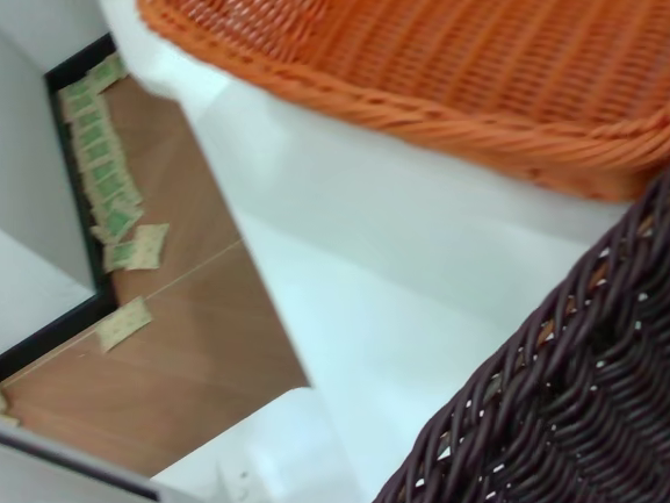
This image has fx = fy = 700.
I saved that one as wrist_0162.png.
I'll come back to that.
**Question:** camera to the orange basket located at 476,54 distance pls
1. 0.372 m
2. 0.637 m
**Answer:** 1

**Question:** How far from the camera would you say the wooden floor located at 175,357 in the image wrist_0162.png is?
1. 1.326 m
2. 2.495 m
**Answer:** 1

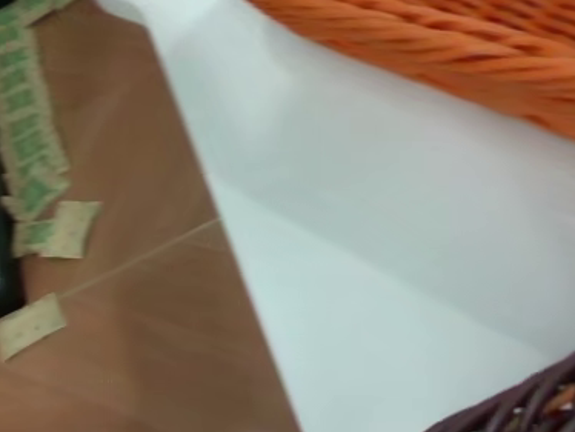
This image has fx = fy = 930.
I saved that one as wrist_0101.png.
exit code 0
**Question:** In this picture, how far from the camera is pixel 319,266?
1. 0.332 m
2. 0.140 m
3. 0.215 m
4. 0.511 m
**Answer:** 1

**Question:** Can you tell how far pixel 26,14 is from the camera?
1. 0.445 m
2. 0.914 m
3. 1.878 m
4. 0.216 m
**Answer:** 3

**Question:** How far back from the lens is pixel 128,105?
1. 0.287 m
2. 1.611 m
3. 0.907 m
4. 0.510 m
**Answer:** 2

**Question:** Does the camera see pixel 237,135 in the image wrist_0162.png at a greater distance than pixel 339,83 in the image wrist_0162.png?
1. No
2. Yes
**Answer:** 2

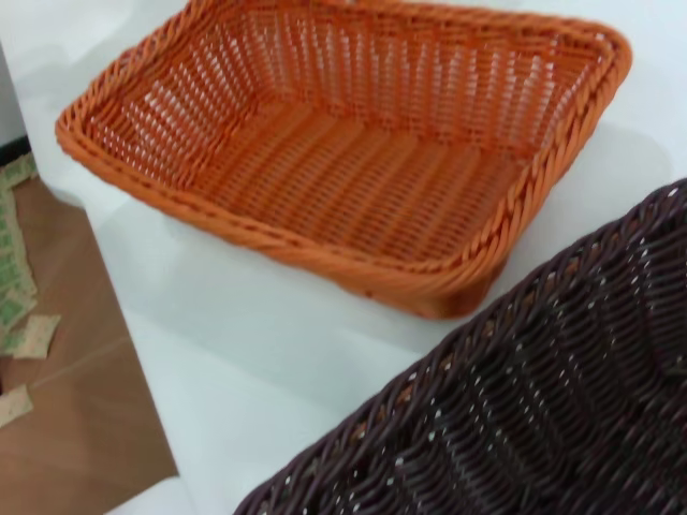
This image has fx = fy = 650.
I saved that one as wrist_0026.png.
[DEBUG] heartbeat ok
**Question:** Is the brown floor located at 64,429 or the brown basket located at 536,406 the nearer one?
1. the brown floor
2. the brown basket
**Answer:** 2

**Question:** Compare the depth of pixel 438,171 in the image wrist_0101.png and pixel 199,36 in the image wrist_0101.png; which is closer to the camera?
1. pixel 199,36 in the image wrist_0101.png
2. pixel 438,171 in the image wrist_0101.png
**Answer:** 2

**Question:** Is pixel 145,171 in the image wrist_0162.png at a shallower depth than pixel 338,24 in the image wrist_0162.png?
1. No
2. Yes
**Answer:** 1

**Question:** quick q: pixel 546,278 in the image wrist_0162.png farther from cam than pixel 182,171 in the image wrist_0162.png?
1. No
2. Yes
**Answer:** 1

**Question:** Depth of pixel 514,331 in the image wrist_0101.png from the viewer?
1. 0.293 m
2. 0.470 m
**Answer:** 1

